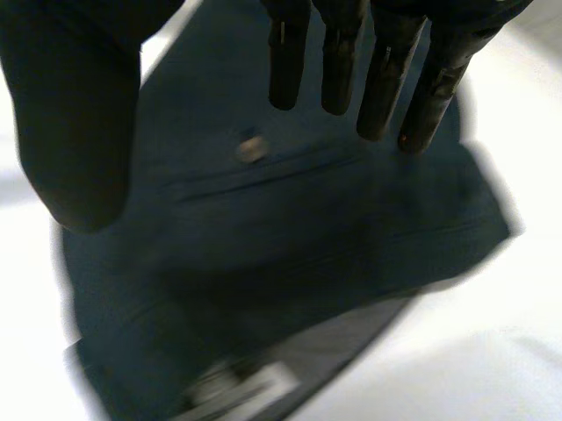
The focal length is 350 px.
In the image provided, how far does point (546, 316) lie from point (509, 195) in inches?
4.77

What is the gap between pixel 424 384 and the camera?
208 mm

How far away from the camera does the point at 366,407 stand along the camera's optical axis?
19.3 centimetres

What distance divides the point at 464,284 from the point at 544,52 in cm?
56.3

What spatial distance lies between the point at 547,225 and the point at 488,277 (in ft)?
0.34

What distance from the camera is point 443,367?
0.710 ft

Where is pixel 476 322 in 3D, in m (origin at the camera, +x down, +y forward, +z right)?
(0.081, 0.241, 0.139)

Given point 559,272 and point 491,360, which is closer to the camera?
point 491,360

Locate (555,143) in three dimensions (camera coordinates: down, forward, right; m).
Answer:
(-0.076, 0.405, 0.328)

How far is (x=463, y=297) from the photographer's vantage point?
251 millimetres

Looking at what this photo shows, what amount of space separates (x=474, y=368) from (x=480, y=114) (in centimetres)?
30.8

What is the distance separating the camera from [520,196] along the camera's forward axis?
1.094 ft

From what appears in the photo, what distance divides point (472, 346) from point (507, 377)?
0.084 ft

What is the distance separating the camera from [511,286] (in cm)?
26.7

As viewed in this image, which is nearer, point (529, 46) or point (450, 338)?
point (450, 338)

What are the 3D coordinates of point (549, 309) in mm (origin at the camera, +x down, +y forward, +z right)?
(78, 261, 207)

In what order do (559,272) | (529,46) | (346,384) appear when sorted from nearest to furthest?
(346,384)
(559,272)
(529,46)

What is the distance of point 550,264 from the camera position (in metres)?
0.29

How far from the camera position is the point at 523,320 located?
25.0 cm

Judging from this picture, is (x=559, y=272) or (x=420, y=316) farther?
(x=559, y=272)

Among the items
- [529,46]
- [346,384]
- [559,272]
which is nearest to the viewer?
[346,384]

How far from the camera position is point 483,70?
0.48 metres

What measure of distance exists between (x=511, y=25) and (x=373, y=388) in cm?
73.1
